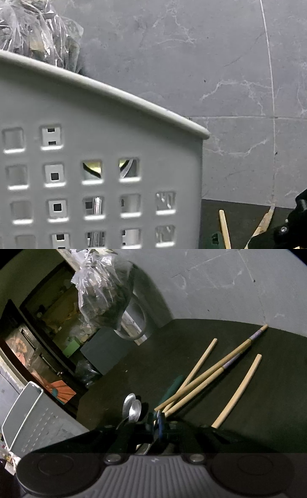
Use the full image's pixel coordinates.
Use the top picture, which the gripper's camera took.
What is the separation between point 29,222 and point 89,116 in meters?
0.034

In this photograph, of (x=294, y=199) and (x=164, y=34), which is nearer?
(x=294, y=199)

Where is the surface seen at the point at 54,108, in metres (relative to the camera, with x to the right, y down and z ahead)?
(-0.026, -0.005, 0.081)

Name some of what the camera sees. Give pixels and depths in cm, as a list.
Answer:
- white caddy (68, 202): 8.2 cm

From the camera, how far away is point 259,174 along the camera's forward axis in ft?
1.645

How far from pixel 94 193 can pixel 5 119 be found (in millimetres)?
31

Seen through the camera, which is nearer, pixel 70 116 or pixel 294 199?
pixel 70 116

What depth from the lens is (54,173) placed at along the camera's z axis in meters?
0.081

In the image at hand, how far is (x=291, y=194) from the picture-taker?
0.476m

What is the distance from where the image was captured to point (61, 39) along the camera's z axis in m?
0.520

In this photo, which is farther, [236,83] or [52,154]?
[236,83]

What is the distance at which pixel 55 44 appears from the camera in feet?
1.674

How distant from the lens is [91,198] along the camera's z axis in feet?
0.274

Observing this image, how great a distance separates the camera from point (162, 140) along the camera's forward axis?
88mm

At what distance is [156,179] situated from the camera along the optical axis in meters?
0.087

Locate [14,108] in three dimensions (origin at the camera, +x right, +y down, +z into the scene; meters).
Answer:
(-0.036, -0.005, 0.078)

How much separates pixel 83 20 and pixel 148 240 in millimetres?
623
